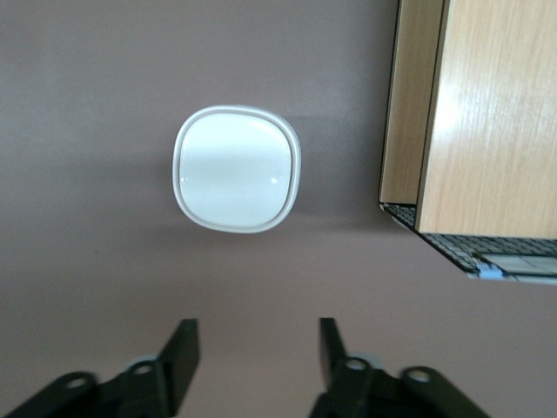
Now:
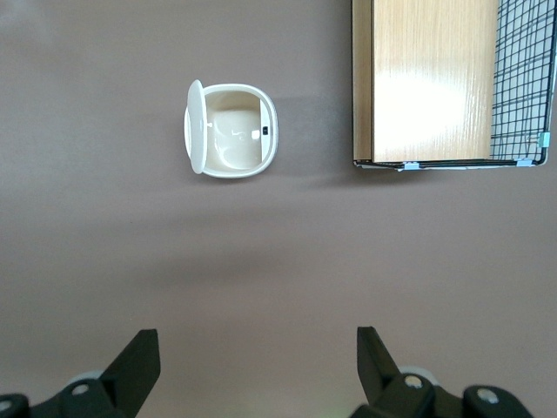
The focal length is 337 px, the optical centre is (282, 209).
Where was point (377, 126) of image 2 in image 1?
[429, 185]
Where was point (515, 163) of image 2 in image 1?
out of view
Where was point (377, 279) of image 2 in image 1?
[391, 341]
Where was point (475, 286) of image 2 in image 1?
[507, 358]
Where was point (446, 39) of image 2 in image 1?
[543, 71]
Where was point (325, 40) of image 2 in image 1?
[358, 44]
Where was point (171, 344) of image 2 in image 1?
hidden
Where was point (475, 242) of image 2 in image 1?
[514, 308]
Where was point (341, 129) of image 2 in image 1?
[368, 161]
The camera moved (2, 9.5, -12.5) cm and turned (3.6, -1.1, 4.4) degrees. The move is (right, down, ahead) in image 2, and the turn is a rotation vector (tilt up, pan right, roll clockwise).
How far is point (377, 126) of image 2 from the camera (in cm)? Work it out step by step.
Same point in image 1: (429, 185)
Lens distortion: small
Without the rotation = (429, 185) rotated by (-3.6, 1.1, -4.4) degrees = (435, 195)
Disparity in y = 195 - 126 = 69 px
Pixels from centre = 195 - 209 = -14 px
Depth = (focal length * move down - pixels from centre * move ahead) / disparity = (337 * 9.5 - (-14) * (-12.5)) / 69 = (3201.5 - 175) / 69 = 3026.5 / 69 = 43.9 cm
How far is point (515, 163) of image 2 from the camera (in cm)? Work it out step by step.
Same point in image 1: out of view, so can't triangulate
Estimated depth: about 36.0 cm
